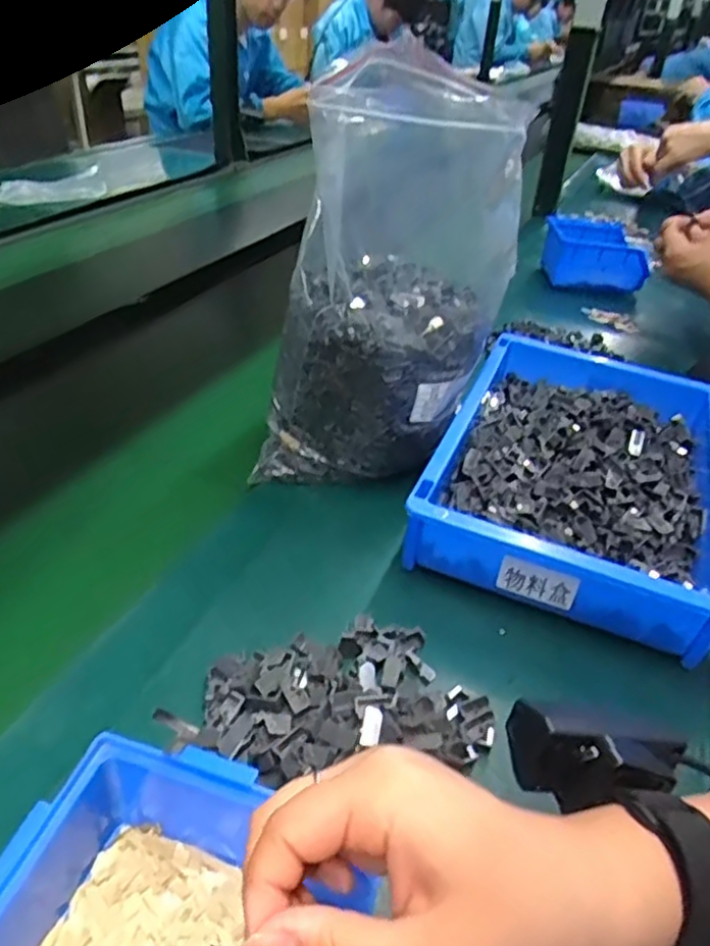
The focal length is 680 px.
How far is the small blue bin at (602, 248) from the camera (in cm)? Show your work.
Opposite edges: (541, 256), (651, 256)
Real span: about 15.8 cm
Apparent span = 651 - 541 = 110 px
Depth = focal length * real span / apparent span = 680 * 15.8 / 110 = 97.7 cm
